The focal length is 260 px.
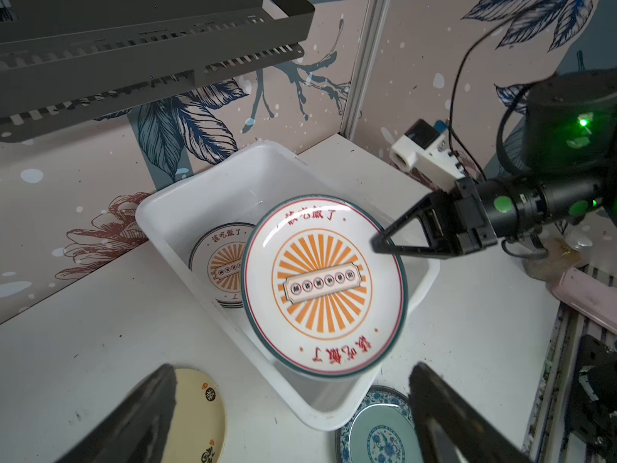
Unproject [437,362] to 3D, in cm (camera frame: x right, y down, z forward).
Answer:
(22.5, 21.4, 47.9)

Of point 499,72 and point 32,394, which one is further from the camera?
point 499,72

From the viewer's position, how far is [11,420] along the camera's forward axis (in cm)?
34.2

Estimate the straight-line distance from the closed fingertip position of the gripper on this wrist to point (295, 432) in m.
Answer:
0.371

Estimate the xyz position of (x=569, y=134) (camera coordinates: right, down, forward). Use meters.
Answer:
(0.204, -0.072, 0.217)

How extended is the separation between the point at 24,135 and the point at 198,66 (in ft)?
0.591

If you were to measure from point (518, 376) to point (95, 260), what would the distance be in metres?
0.813

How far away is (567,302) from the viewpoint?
1.934ft

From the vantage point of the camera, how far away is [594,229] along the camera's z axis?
0.634 metres

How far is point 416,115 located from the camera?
0.762m

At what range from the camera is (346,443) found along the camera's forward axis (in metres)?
0.386

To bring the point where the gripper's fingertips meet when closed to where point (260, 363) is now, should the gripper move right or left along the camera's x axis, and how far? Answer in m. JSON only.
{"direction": "left", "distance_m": 0.049}

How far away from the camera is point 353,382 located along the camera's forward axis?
0.313 metres

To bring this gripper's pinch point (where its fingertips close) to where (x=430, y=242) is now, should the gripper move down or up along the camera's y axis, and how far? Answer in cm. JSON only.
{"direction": "up", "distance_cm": 3.8}

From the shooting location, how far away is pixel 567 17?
19.39 inches

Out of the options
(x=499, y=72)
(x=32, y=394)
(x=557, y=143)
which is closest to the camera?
(x=557, y=143)

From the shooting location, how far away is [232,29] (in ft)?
0.971

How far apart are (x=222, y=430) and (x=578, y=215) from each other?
47.8cm

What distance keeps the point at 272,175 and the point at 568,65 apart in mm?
608

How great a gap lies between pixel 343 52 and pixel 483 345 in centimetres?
73.0

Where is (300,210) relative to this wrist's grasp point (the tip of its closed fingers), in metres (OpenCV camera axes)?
(-0.003, -0.072, 0.207)

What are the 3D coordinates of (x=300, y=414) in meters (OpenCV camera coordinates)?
(-0.009, 0.180, 0.279)

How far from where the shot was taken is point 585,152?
0.728 ft

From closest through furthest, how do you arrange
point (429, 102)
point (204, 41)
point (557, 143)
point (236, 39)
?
point (557, 143) < point (204, 41) < point (236, 39) < point (429, 102)

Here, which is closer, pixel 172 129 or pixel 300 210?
pixel 300 210

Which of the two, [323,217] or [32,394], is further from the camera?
[32,394]

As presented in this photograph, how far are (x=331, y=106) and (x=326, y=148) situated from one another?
120 mm
